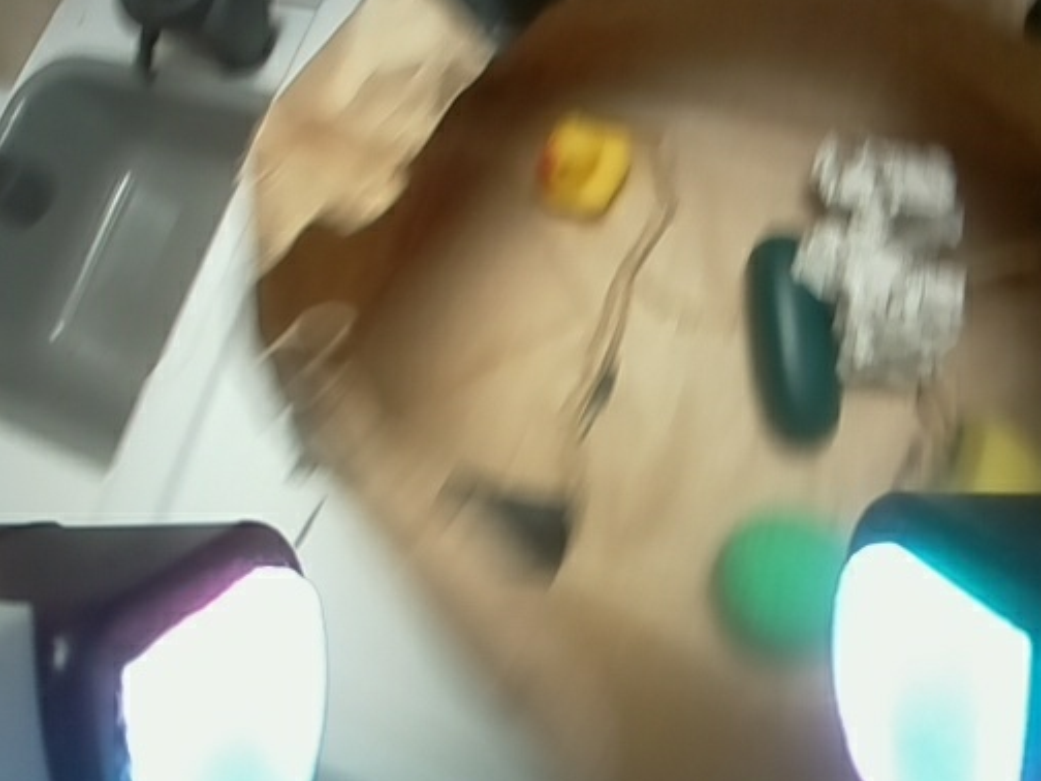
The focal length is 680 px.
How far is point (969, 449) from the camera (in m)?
0.189
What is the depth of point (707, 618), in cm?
21.1
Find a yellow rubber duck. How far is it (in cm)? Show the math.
Location: (587, 149)
Endpoints: (569, 213), (598, 121)
Apparent size = √((598 - 569)² + (213 - 121)²) = 96 px
Physical size ≈ 3.5 cm
Depth = focal length × physical size / apparent size = 680 × 3.5 / 96 = 24.8 cm
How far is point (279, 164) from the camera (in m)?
0.163
